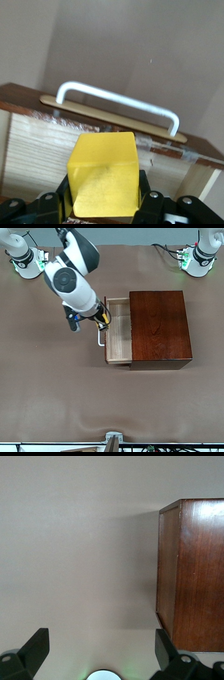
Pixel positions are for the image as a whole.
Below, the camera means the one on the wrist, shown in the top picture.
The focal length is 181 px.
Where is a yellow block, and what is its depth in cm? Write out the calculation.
Pixel: (103, 175)
Edge pixels: (68, 175), (139, 174)
Size in the image = √((139 - 68)² + (175 - 174)²) = 71 px
Real size ≈ 4.8 cm
Distance from the camera = focal length × real size / size in the image = 181 × 4.8 / 71 = 12.2 cm
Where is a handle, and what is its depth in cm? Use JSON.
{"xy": [117, 100], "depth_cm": 23.2}
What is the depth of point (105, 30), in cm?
33.2
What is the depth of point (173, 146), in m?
0.22
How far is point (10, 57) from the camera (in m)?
0.34
